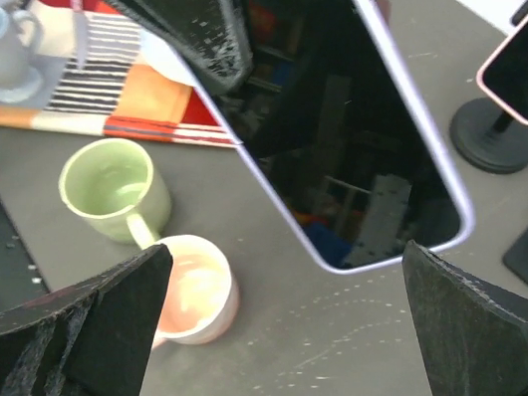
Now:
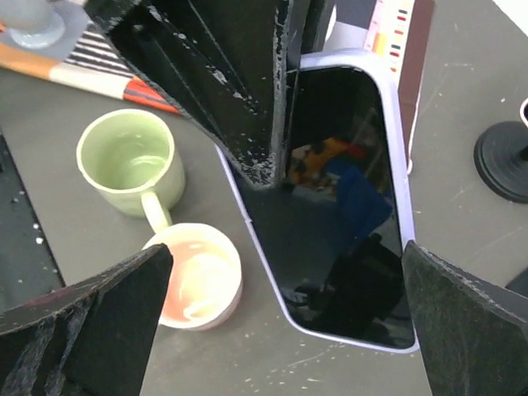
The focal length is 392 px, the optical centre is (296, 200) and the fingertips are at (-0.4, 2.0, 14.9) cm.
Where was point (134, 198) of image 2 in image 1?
[120, 222]
